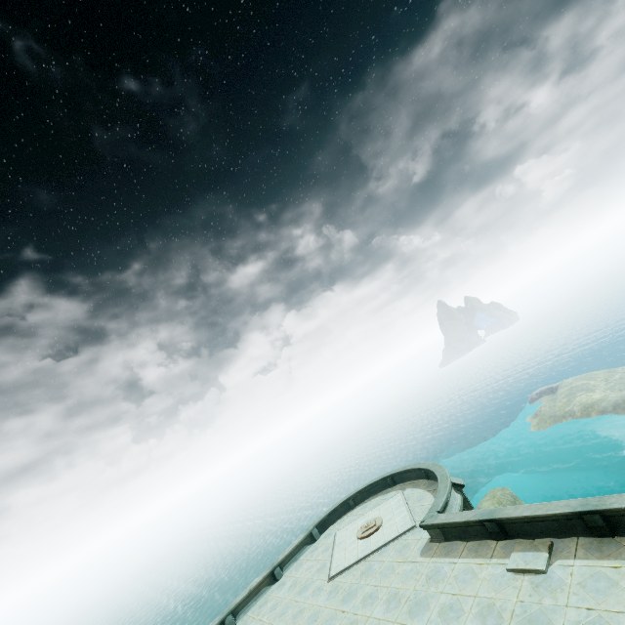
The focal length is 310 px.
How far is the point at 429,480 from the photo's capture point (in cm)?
2167

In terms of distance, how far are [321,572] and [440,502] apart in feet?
28.2

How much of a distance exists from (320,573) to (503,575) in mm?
11535

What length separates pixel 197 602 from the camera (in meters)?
78.6

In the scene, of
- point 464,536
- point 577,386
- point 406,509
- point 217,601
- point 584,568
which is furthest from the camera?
point 217,601

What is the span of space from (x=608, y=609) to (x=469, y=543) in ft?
19.4

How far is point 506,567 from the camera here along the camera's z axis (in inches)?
434

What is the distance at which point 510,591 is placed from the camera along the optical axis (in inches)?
402

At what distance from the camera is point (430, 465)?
21.6 meters

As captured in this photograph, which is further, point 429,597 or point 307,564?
point 307,564

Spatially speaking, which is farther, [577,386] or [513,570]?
[577,386]

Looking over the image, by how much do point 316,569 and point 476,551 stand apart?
35.6ft

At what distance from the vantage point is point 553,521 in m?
11.2

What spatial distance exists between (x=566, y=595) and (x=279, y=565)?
59.3 ft

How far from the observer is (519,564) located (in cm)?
1080

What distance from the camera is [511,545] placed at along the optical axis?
39.4 feet

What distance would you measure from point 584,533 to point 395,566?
8244 mm

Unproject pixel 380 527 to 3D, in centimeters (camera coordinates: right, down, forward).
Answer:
(417, 1324, 1922)

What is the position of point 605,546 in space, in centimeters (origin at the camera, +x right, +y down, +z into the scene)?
(916, 730, 975)

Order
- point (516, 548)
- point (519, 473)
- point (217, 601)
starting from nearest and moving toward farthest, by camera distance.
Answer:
1. point (516, 548)
2. point (519, 473)
3. point (217, 601)

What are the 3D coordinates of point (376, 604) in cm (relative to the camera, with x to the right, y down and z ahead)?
(271, 1241, 1326)

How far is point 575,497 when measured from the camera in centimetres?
3192

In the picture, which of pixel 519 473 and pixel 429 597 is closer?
pixel 429 597
